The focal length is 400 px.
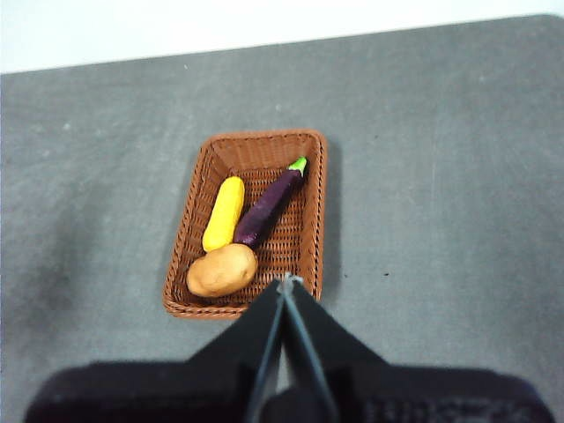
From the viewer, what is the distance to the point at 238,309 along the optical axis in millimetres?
449

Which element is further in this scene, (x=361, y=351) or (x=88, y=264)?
(x=88, y=264)

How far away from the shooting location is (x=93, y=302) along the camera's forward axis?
1.807 feet

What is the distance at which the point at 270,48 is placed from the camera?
80.7 centimetres

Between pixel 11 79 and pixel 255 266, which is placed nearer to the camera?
pixel 255 266

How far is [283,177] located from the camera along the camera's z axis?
1.859 ft

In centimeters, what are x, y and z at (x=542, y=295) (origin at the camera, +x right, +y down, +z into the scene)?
(30.2, 10.2, 47.5)

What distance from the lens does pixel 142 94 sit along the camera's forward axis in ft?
2.57

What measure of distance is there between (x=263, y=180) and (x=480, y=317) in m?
0.35

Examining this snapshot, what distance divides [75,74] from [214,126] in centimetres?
37.9

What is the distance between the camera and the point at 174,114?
0.74m

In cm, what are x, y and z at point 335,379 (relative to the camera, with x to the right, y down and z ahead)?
(0.8, 2.8, 6.7)

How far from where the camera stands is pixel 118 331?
0.52 m

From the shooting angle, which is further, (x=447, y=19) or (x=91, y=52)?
(x=91, y=52)

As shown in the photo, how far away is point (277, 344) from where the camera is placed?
0.339 ft

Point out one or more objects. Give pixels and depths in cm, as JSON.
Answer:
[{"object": "shallow brown woven wicker basket", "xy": [280, 250], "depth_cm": 54.8}, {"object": "glossy dark purple eggplant", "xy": [271, 207], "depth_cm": 54.2}]

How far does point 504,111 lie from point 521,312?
329 mm

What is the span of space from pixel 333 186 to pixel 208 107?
29.7 cm
